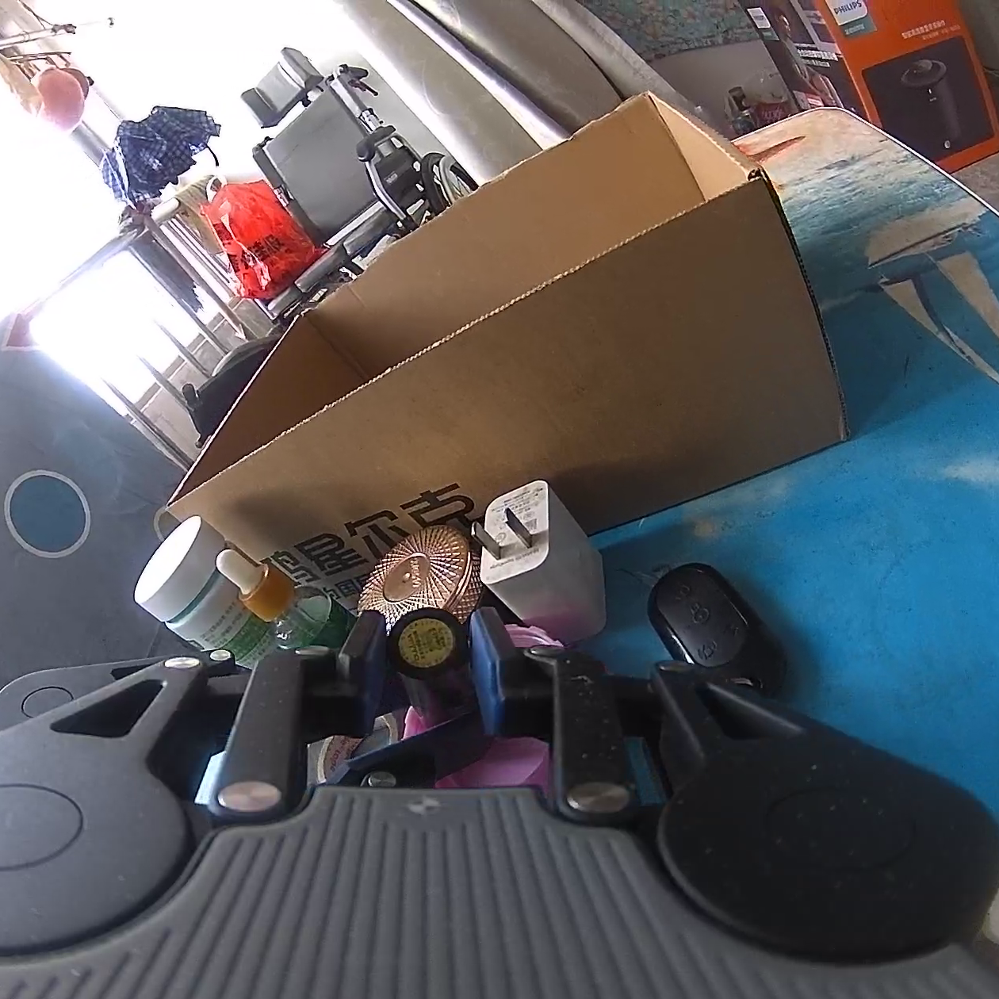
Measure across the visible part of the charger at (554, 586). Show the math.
Real size ≈ 6.5 cm
Edges: (492, 502), (591, 635)
Size in the image = √((591 - 492)² + (635 - 502)²) = 166 px
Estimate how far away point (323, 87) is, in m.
1.557
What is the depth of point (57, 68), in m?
1.130
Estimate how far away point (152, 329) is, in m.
1.743
